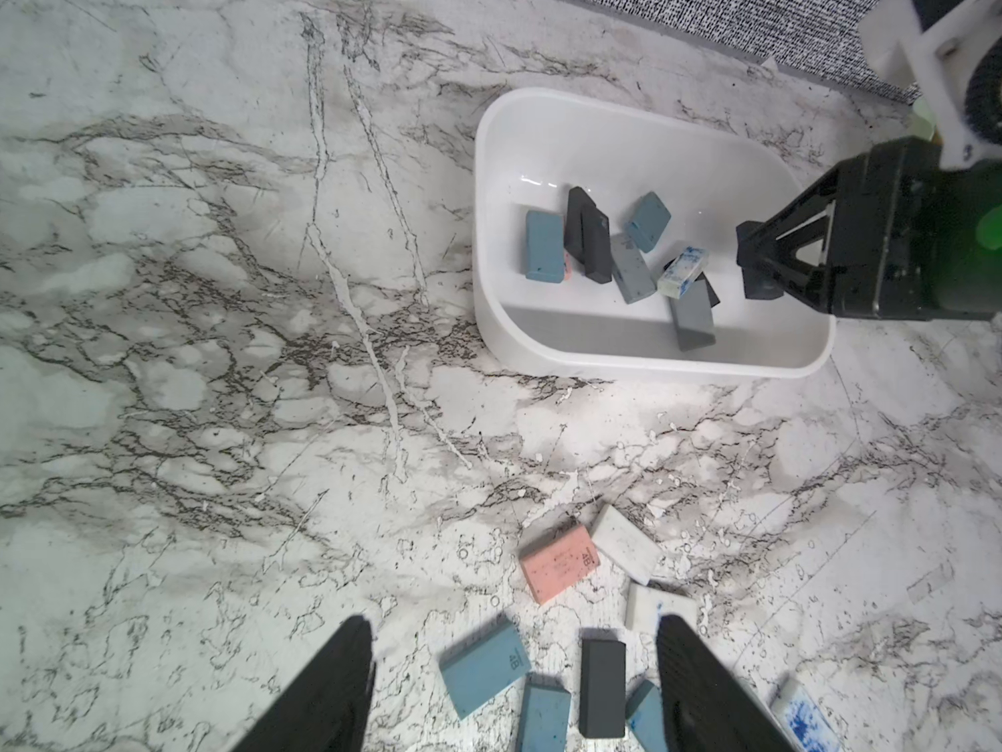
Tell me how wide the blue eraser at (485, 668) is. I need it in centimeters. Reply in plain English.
The physical width of the blue eraser at (485, 668) comes out to 2.6 cm.
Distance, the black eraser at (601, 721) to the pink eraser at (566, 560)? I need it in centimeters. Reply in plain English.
A straight line from the black eraser at (601, 721) to the pink eraser at (566, 560) would be 8.0 cm long.
